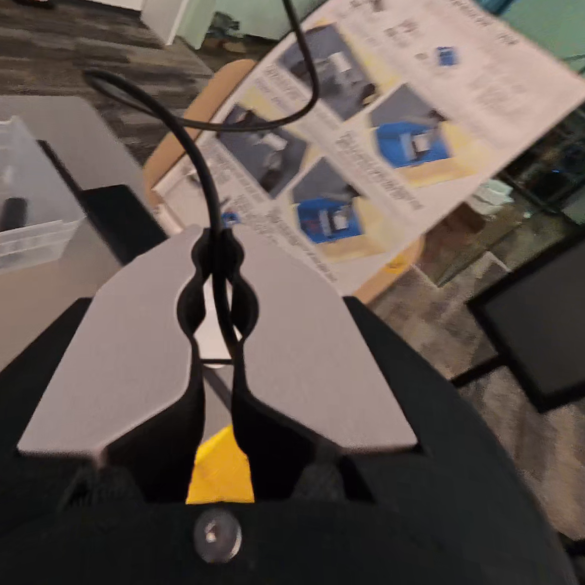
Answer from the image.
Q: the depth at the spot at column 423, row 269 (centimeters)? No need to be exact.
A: 297 cm
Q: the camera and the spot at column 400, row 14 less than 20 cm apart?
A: no
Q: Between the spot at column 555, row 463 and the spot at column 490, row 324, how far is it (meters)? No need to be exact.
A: 1.86 m
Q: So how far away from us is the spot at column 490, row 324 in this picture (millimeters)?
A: 944 mm
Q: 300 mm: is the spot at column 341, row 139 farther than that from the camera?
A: yes
